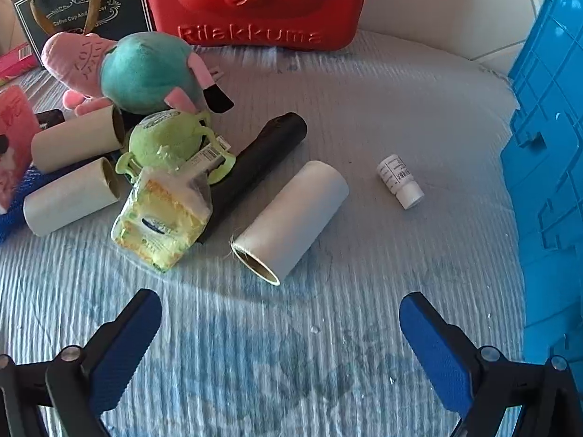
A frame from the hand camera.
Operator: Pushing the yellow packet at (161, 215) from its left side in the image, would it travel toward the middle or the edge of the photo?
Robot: The middle
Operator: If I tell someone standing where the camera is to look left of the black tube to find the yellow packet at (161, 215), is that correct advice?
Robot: Yes
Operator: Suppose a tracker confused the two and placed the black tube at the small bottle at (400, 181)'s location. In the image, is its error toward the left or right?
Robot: Right
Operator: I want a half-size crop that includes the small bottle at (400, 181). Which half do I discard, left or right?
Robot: Left
